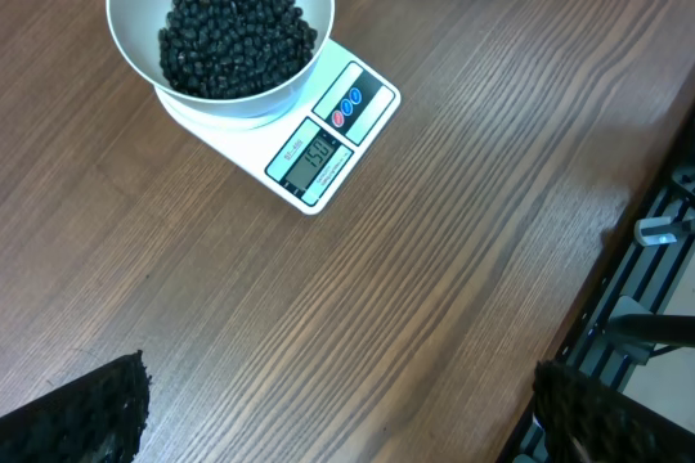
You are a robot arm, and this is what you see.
Operator: Please say if the scale at [300, 145] is on the left or right of the tool.
A: left B: right
Robot: A
Operator: How far should I advance the hand so its fingertips are level with the scale at [300, 145]?
A: 306 mm B: 148 mm
Robot: A
